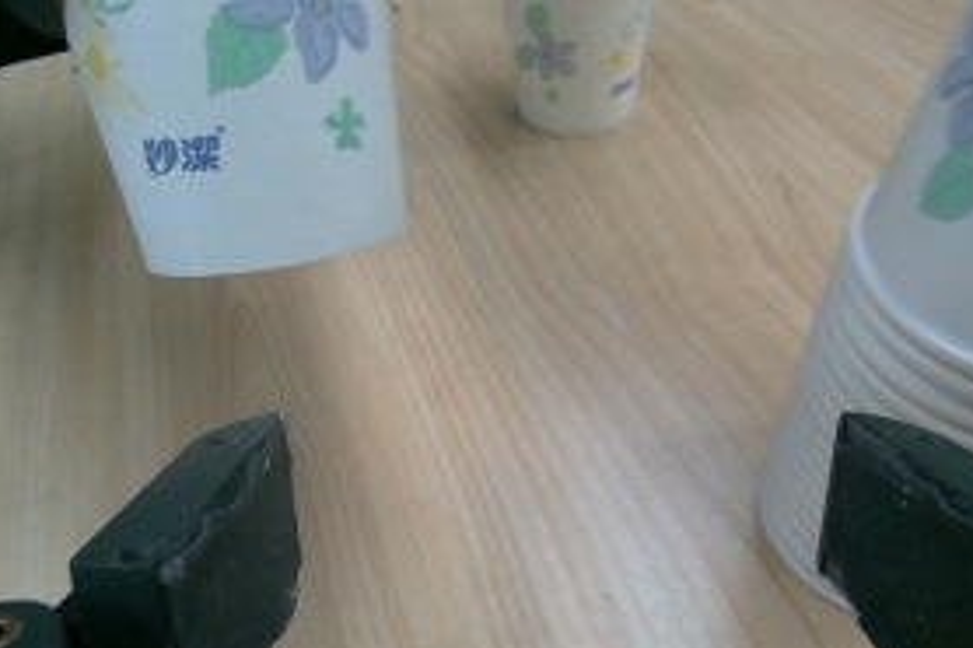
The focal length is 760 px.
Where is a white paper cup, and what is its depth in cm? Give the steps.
Location: (575, 36)
Endpoints: (516, 68), (638, 68)
Apparent size = 638 − 516 = 122 px
Real size ≈ 5.2 cm
Depth = focal length × real size ÷ apparent size = 760 × 5.2 ÷ 122 = 32.4 cm
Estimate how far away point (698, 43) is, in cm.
38.4
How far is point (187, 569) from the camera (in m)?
0.067
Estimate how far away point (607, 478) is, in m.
0.230
